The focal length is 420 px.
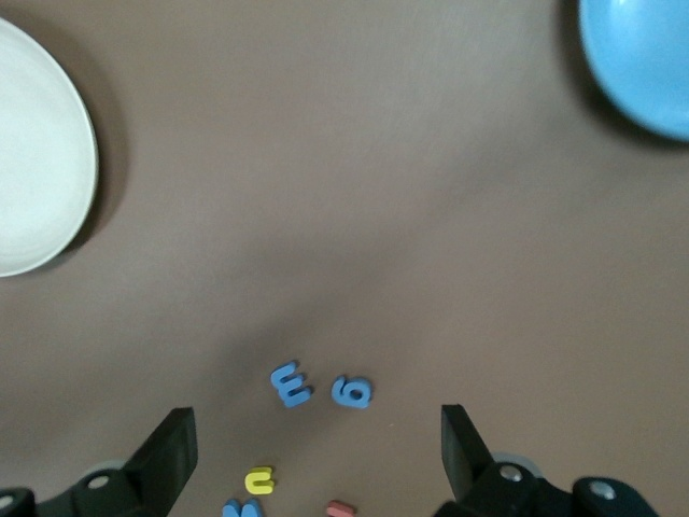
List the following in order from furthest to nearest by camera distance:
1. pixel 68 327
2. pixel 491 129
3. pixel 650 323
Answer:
pixel 68 327 → pixel 650 323 → pixel 491 129

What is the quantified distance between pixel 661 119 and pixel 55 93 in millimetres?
445

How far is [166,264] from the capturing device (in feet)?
1.157

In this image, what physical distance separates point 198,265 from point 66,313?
0.132m

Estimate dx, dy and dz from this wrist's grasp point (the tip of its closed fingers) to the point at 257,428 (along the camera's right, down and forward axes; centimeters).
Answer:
(-7.1, 9.4, 21.7)

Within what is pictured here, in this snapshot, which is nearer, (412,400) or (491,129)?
(491,129)

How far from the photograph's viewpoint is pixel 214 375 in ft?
1.219

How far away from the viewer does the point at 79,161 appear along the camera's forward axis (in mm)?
324

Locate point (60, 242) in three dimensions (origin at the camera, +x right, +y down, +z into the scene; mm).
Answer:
(-228, -14, 329)

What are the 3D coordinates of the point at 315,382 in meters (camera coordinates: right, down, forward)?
(-0.027, 0.109, 0.369)

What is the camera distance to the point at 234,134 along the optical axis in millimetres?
328

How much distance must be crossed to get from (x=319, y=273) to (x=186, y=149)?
0.146 meters

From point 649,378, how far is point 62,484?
0.552m

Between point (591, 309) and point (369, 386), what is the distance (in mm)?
197

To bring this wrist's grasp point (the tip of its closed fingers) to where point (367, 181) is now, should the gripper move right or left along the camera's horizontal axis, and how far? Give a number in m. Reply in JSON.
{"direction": "right", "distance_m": 0.027}

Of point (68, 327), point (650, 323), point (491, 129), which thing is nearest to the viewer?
point (491, 129)

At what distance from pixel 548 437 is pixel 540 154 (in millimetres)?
247

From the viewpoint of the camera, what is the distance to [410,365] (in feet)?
1.184

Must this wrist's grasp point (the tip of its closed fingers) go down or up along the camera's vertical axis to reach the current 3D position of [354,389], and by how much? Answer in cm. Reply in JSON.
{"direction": "down", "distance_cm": 5.4}

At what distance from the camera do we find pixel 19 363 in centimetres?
37.8

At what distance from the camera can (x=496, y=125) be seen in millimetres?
317

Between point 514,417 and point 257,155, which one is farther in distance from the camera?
point 514,417

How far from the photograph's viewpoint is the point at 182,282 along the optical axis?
1.166 feet

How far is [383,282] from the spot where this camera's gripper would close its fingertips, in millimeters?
192

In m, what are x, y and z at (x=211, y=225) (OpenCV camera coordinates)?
(-0.112, -0.029, 0.344)

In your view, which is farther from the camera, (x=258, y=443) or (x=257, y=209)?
(x=258, y=443)

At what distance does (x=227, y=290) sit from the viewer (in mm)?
355
